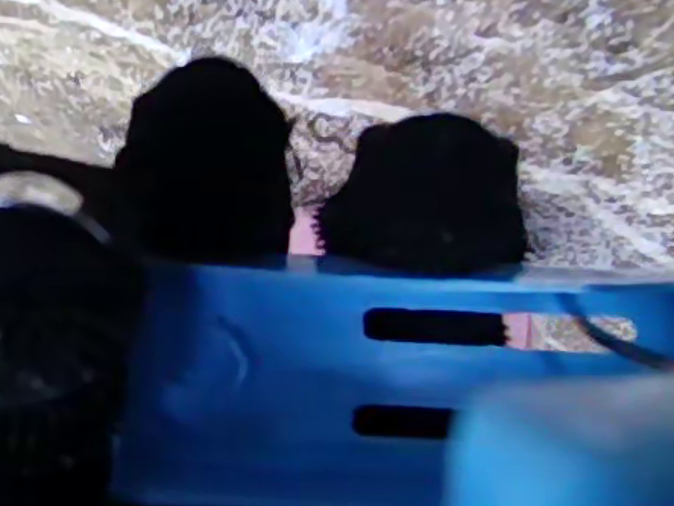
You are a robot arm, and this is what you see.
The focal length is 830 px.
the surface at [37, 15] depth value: 6.4 in
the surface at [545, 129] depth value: 7.0 in
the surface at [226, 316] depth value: 3.6 in
